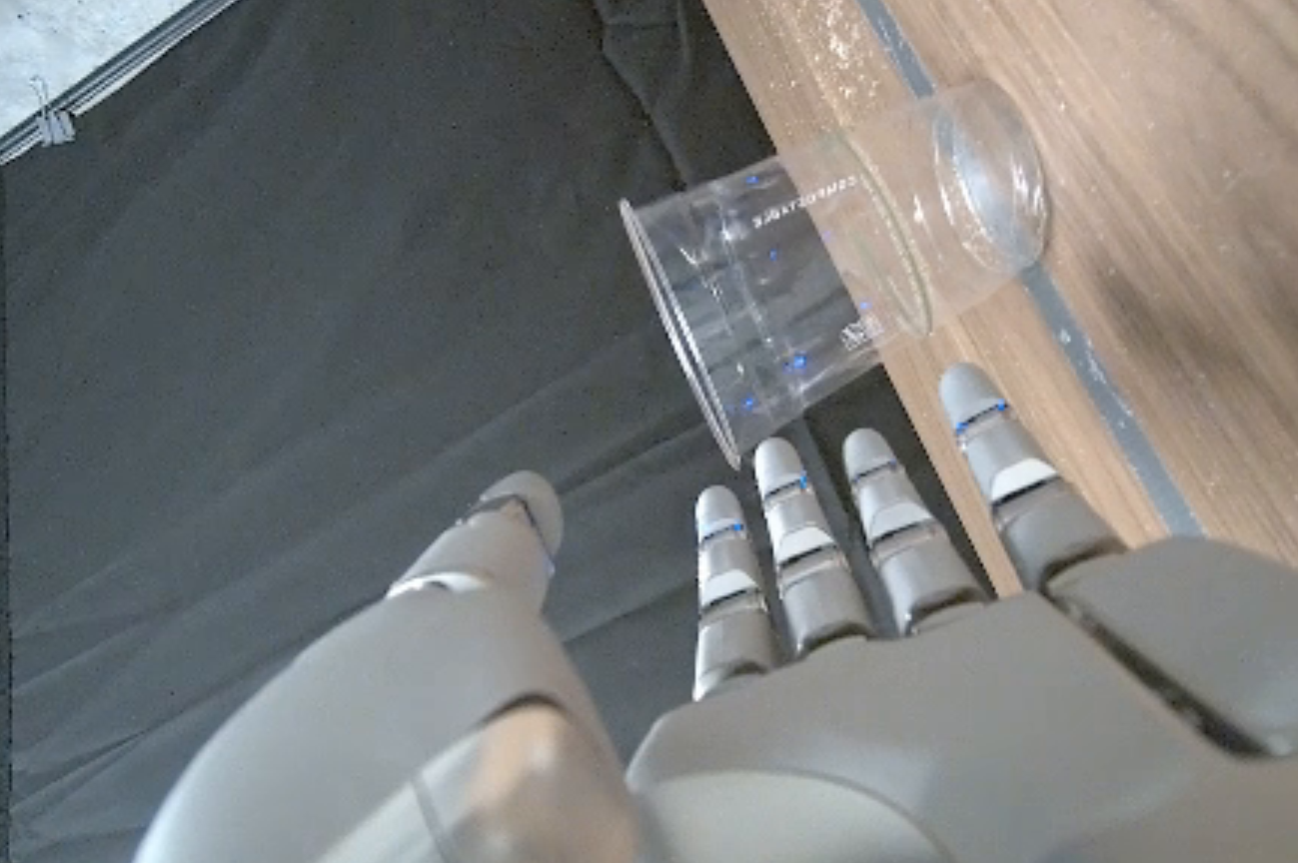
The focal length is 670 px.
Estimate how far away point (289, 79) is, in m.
0.779
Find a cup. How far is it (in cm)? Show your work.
Position in the image: (825, 253)
Endpoints: (669, 338), (1044, 201)
Apparent size = √((1044 - 669)² + (338 - 201)²) = 399 px
Actual size ≈ 12.6 cm
Depth = focal length · actual size / apparent size = 670 · 12.6 / 399 = 21.2 cm
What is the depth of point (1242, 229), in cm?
14.4
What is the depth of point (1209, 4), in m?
0.130
